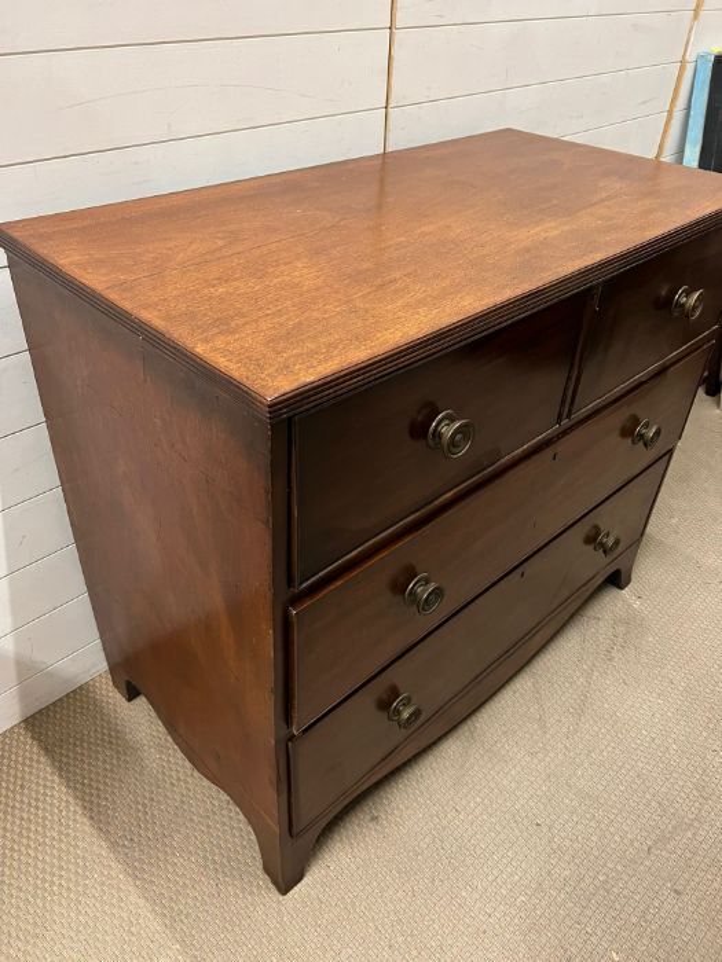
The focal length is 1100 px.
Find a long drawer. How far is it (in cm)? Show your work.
Location: (476, 542)
Endpoints: (294, 678), (703, 364)
Apparent span = sqrt((703 - 294)**2 + (678 - 364)**2) = 516 px
Physical span ~ 68.0 cm
Distance from the camera = focal length * physical span / apparent span = 1100 * 68.0 / 516 = 145.0 cm
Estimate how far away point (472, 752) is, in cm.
180.9
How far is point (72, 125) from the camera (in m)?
1.40
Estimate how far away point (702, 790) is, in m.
1.77
